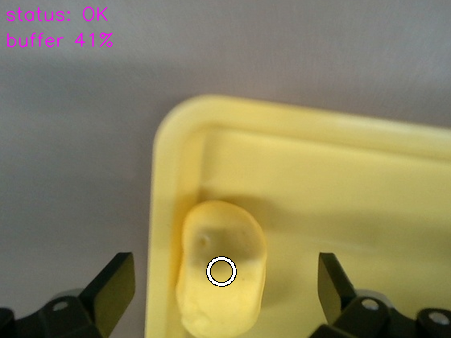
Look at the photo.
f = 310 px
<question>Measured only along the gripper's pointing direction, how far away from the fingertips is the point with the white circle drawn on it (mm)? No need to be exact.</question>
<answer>~31 mm.</answer>
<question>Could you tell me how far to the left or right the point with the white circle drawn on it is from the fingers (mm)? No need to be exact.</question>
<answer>5 mm to the left.</answer>
